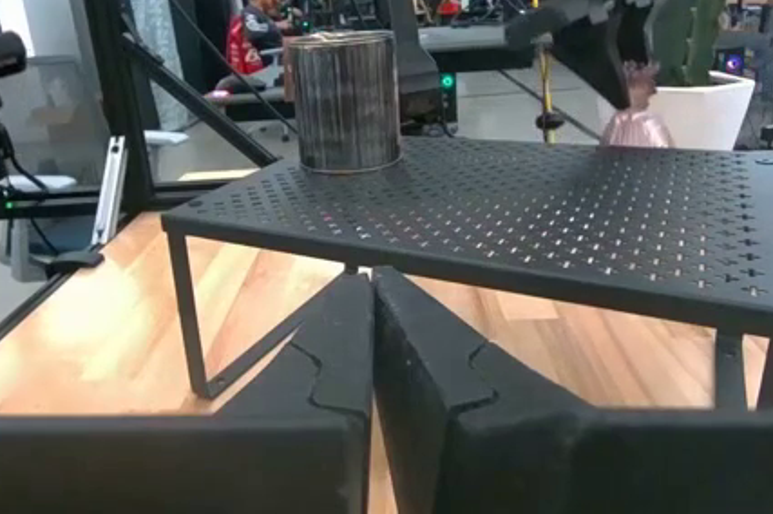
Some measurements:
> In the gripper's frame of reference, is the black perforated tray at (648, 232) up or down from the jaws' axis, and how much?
down by 56 millimeters
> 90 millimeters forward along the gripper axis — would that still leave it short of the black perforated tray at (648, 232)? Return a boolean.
true
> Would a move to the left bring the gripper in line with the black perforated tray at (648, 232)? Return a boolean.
false
